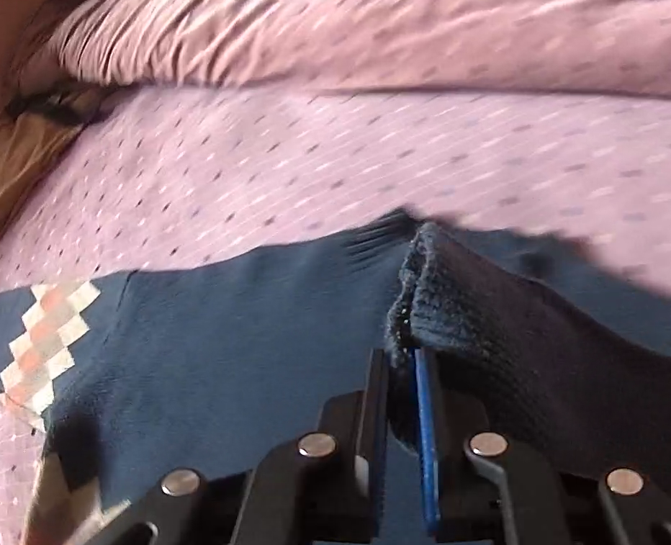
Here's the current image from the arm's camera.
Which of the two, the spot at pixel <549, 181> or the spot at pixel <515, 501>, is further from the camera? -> The spot at pixel <549, 181> is the more distant one.
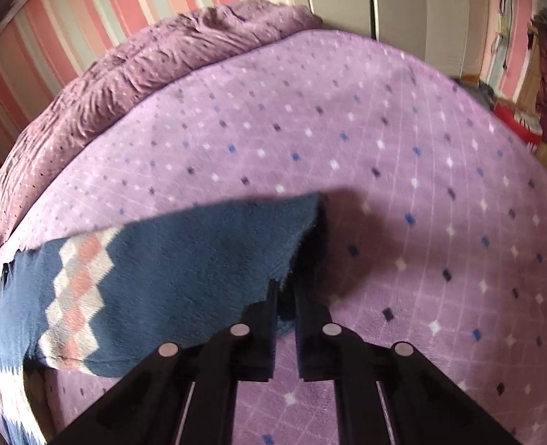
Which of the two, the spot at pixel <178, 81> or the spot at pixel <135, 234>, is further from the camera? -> The spot at pixel <178, 81> is the more distant one.
